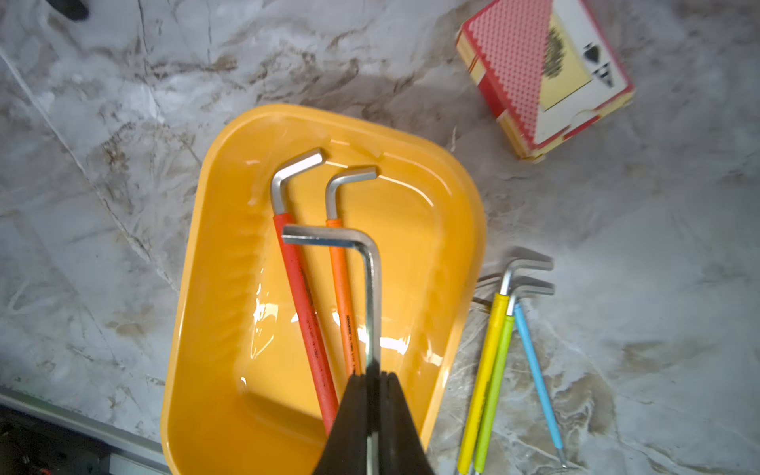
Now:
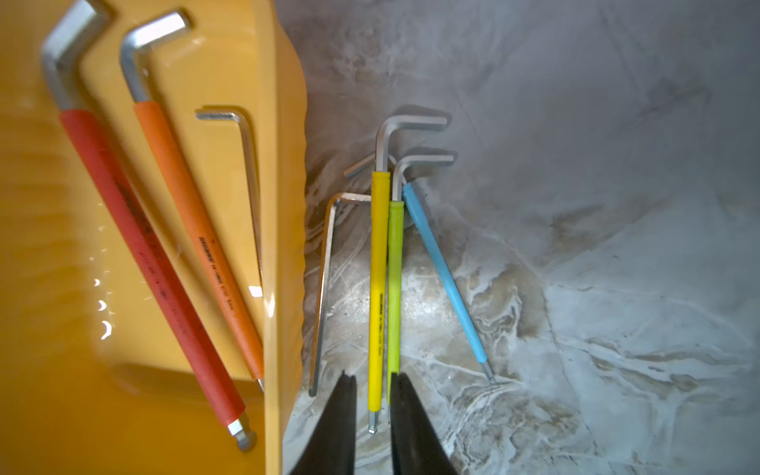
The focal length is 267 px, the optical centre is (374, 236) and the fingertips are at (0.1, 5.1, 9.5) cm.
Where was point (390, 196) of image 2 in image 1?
[506, 312]
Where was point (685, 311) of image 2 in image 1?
[728, 435]
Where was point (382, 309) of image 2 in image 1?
[486, 393]
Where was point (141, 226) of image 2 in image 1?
[309, 300]
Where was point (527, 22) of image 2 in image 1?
[618, 209]
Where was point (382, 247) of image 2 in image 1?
[494, 346]
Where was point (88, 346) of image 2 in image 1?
[231, 374]
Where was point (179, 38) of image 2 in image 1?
[365, 181]
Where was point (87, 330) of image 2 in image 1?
[234, 363]
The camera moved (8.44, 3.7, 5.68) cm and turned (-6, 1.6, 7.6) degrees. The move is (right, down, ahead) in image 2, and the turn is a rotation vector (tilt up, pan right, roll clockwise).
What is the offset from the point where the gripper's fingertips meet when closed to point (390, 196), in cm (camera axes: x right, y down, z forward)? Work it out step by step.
Match in image 1: (506, 312)
Lens distortion: small
Without the rotation = (506, 312) rotated by (6, -1.6, -7.6) degrees = (501, 265)
Shift in x = 501 - 390 = 111 px
Pixels from centre = 501 - 374 = 127 px
Depth = (focal length · move right - pixels from centre · move ahead) / shift = (267 · 8.44 - 127 · 5.68) / 111 = (2253.48 - 721.36) / 111 = 1532.12 / 111 = 13.8 cm
Right of the camera ≈ 0.8 cm
Down from the camera ≈ -1.9 cm
From the fingertips = (right, down, depth) - fingertips = (0.8, -1.9, 13.8) - (0.1, 5.1, 9.5) = (0.7, -7.0, 4.3) cm
Is that point where the fingertips would close? no
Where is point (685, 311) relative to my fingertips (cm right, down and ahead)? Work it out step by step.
Match in image 1: (728, 435)
Lens distortion: small, but non-square pixels can throw off triangulation
Estimated depth ≈ 14.8 cm
Right of the camera ≈ 17.3 cm
Down from the camera ≈ 3.9 cm
From the fingertips = (right, down, depth) - fingertips = (17.3, 3.9, 14.8) - (0.1, 5.1, 9.5) = (17.2, -1.2, 5.3) cm
Is that point where the fingertips would close? no
